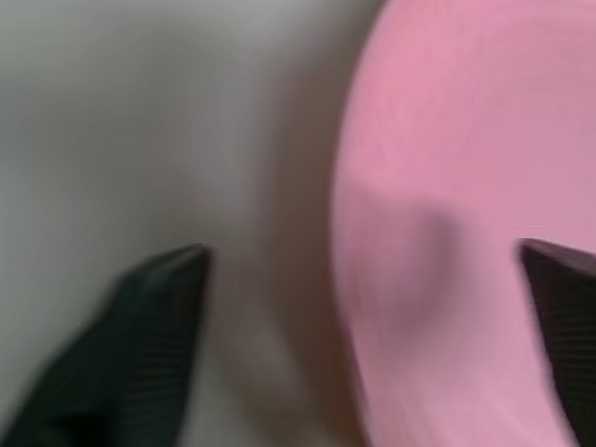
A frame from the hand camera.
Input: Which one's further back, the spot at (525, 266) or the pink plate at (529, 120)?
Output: the pink plate at (529, 120)
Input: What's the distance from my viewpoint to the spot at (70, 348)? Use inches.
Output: 2.6 inches
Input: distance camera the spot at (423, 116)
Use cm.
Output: 12.8 centimeters
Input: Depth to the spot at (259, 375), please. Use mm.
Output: 107 millimeters
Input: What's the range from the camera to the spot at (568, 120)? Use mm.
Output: 155 millimeters
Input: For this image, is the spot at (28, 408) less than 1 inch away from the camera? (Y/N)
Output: N
